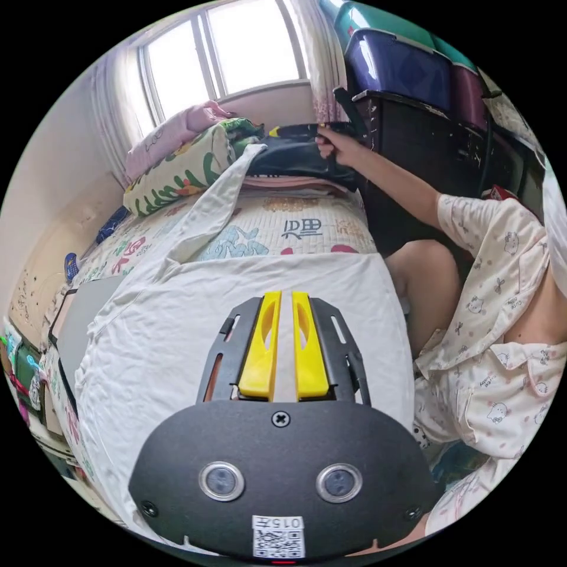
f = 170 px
- does point (159,287) exceed 80 cm in distance from the camera
True or false?
= False.
- Let me know the depth of point (285,201). Report lengths in centimeters. Just the number.
= 63.7
- depth from camera for point (246,172)
Report lengths in centimeters. Just the number.
= 60.1
- depth from camera for point (300,186)
Report lengths in centimeters. Just the number.
= 61.6
- Is point (338,269) further away from the camera than point (197,221)? True or false?
= False.
